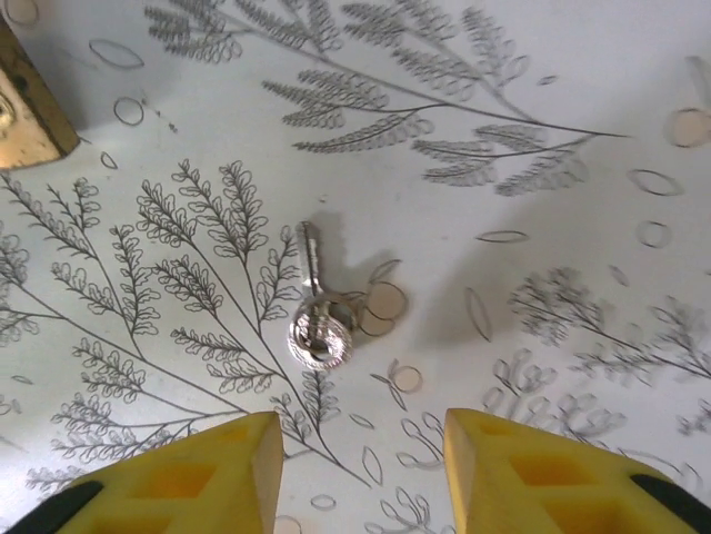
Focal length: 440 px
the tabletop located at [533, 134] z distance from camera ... 91 millimeters
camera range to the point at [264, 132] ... 92 millimeters
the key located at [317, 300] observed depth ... 100 millimeters
